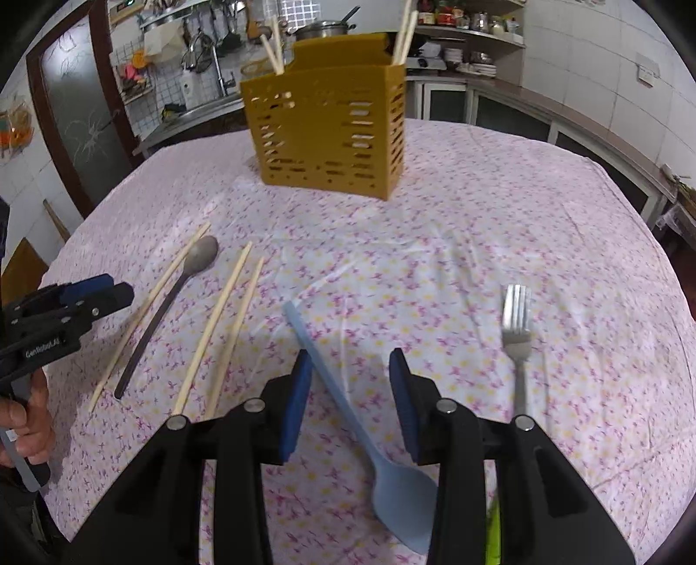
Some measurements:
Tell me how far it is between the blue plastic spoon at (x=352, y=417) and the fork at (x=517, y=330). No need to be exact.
Estimated: 121 mm.
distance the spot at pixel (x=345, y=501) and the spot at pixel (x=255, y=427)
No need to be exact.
Approximately 80 mm.
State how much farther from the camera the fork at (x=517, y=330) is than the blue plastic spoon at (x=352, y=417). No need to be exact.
21 mm, approximately.
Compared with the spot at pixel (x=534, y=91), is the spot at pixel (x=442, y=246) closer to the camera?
yes
